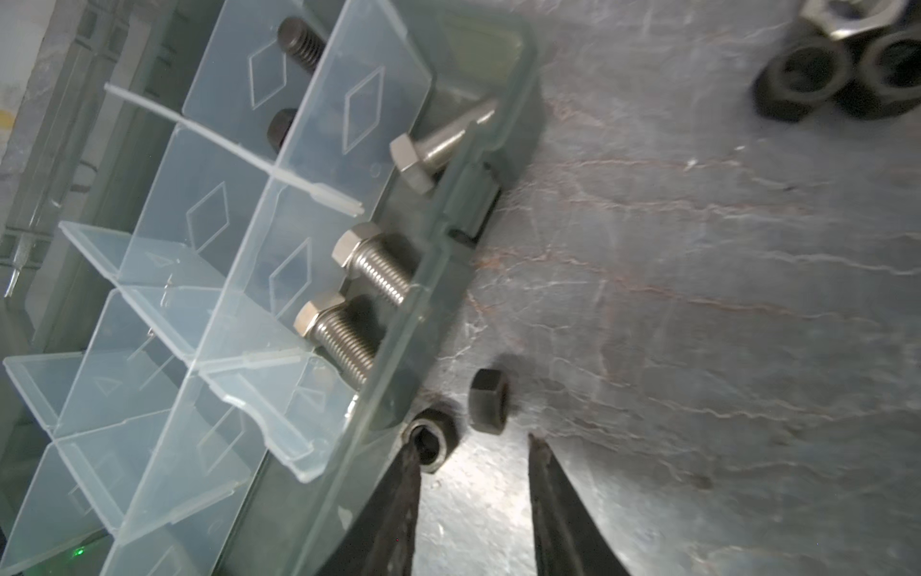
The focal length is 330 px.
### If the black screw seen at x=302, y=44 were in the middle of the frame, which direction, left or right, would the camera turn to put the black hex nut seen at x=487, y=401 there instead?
Right.

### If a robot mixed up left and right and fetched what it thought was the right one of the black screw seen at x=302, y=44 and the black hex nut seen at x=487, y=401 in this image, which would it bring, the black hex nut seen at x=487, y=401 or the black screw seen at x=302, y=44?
The black screw.

